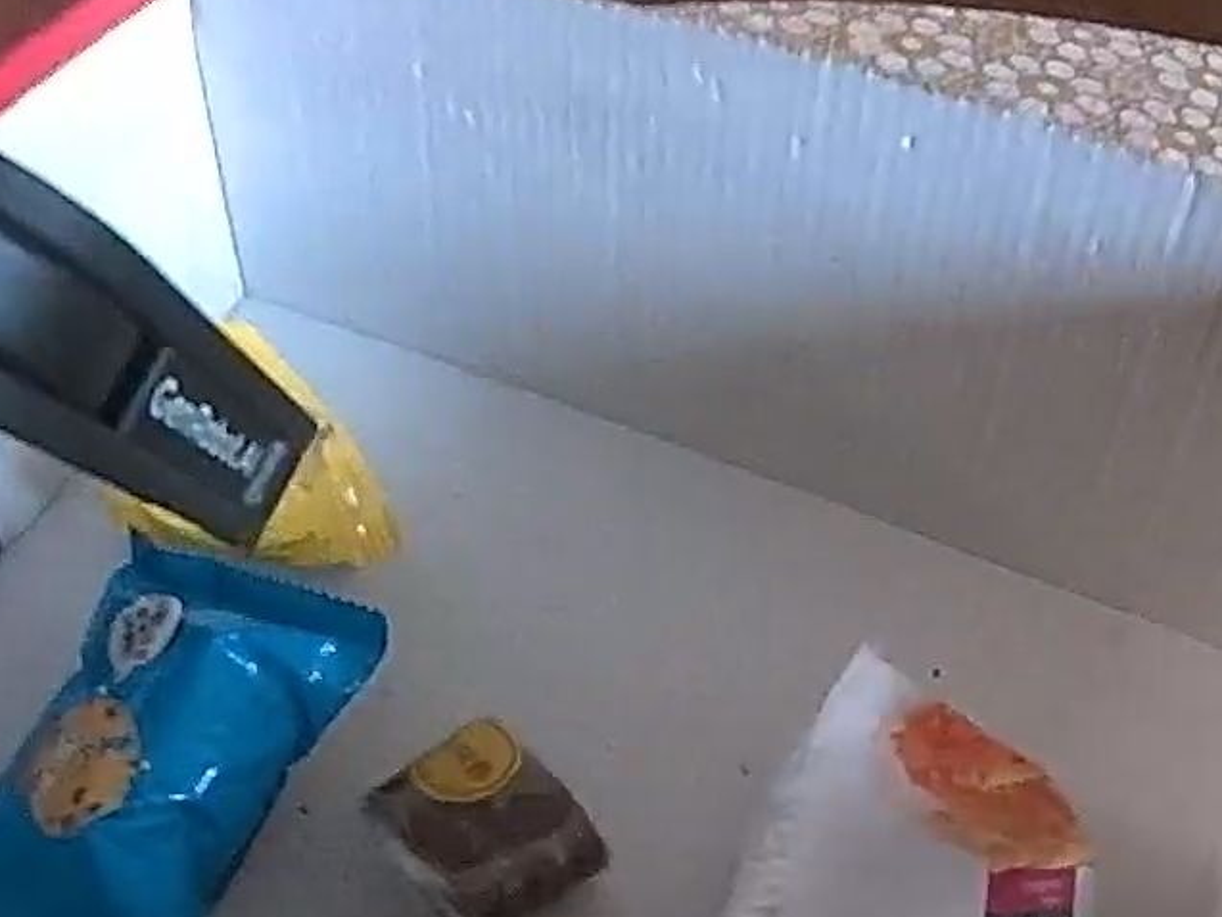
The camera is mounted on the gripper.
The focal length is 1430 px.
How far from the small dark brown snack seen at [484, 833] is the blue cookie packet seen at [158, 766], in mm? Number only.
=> 57
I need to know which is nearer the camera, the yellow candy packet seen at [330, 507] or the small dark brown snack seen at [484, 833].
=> small dark brown snack
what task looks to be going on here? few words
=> Picking packets from a box, or placing them in it
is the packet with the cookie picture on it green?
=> No, it's blue.
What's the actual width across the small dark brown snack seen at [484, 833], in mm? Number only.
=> 30
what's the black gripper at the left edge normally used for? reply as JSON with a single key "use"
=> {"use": "grasping and moving objects"}
